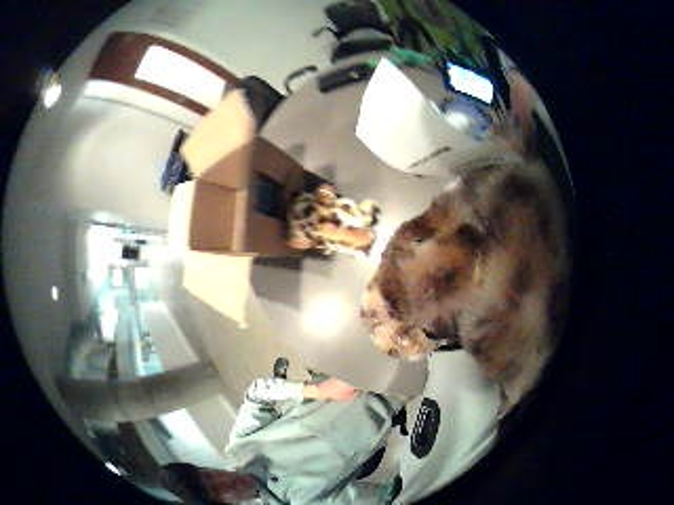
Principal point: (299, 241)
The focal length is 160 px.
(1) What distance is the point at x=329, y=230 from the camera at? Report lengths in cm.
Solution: 27 cm.
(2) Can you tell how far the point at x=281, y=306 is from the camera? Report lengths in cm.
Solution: 39 cm.
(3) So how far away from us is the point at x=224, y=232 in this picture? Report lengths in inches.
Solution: 20 in.
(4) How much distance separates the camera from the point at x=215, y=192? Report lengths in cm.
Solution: 48 cm.
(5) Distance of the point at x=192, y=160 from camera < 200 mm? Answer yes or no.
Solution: No.
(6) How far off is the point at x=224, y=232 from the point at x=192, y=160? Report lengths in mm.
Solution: 240 mm.
